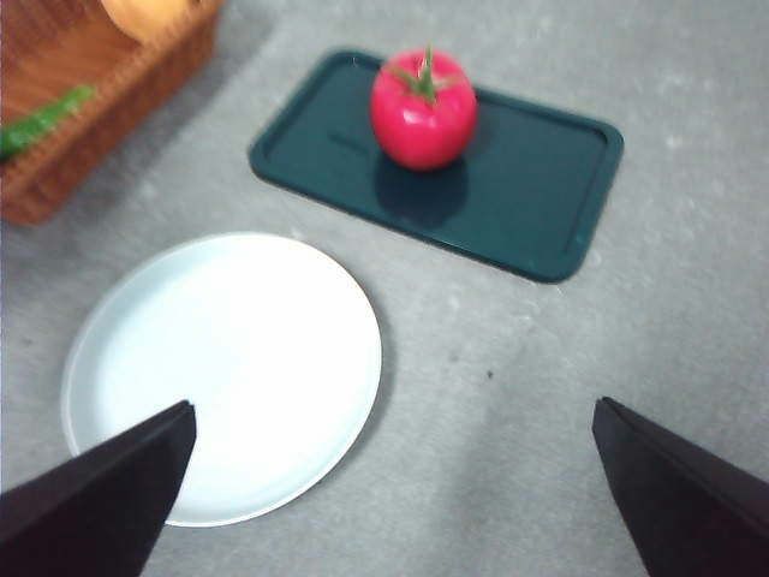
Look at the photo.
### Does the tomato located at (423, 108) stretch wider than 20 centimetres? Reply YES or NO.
NO

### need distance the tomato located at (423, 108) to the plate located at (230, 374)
21.5 centimetres

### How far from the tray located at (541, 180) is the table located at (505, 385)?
16.9 centimetres

